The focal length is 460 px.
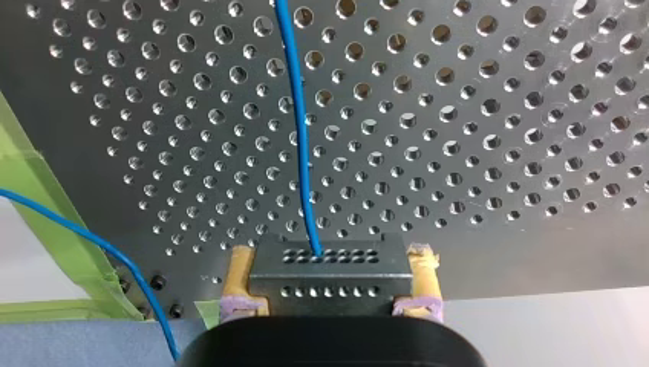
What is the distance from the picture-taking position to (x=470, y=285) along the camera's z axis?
0.298 meters

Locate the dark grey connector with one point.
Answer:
[329, 271]

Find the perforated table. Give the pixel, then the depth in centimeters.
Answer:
(476, 115), 23.3 centimeters

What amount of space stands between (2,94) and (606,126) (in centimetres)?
32.0

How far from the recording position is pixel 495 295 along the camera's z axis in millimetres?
301

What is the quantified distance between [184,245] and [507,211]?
0.672ft

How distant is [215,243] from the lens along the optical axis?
304 millimetres

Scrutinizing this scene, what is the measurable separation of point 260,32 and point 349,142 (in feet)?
0.237

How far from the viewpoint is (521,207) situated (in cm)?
26.0

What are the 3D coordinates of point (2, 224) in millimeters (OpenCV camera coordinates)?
(-223, 19, 317)

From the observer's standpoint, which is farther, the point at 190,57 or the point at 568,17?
the point at 190,57

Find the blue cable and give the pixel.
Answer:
(302, 130)

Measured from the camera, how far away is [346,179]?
0.264 metres

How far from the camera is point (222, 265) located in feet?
1.031

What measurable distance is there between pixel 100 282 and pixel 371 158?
223mm

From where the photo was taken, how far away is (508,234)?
0.271 meters

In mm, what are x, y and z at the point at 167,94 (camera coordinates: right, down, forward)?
(-85, -55, 248)

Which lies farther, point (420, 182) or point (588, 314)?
point (588, 314)

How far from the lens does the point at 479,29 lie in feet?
0.688

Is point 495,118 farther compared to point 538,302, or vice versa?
point 538,302
